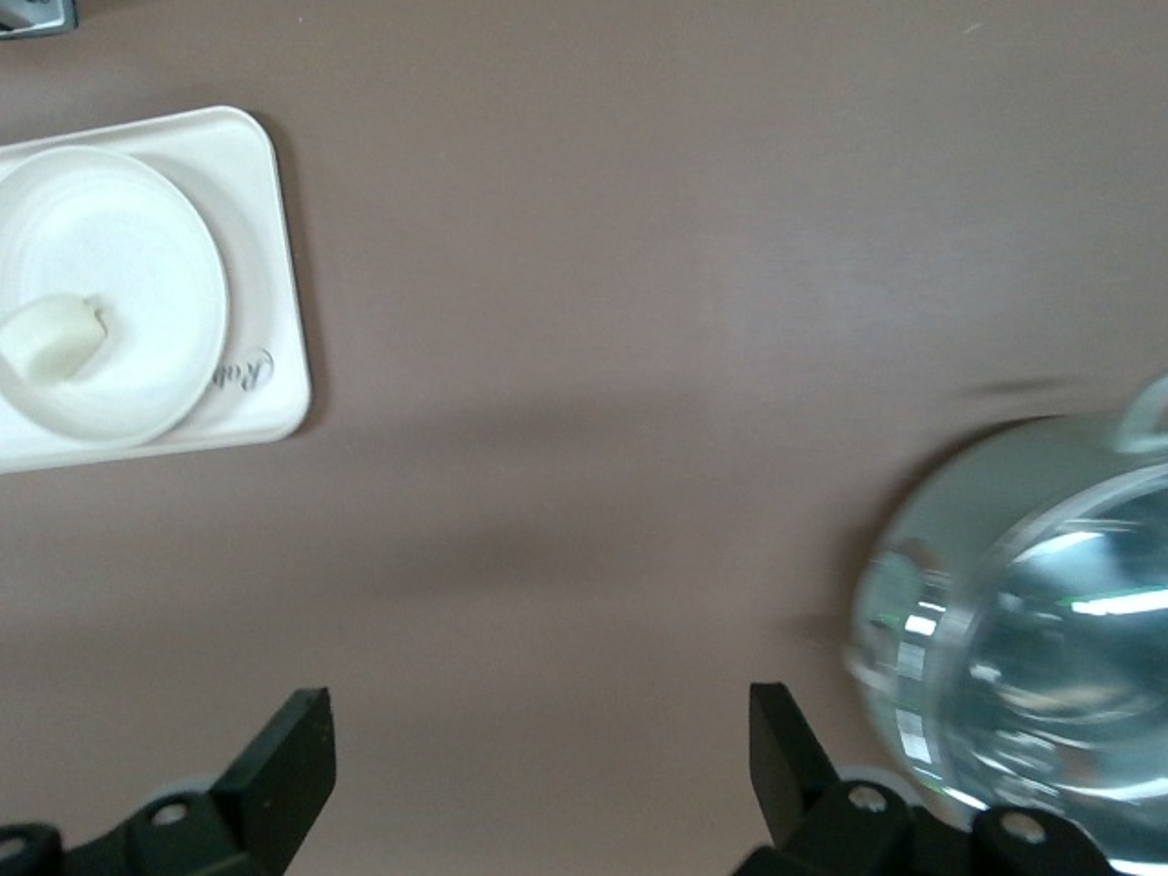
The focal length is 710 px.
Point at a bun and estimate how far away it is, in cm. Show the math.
Pixel: (50, 338)
Edge pixels: (12, 371), (91, 305)
Apparent size = sqrt((91 - 12)**2 + (371 - 305)**2) = 103 px
Actual size ~ 7.5 cm
Depth = focal length * actual size / apparent size = 710 * 7.5 / 103 = 51.7 cm
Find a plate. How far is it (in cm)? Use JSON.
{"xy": [130, 276], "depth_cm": 48.3}
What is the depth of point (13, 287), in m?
0.48
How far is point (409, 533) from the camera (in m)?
0.49
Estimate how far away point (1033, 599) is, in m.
0.39
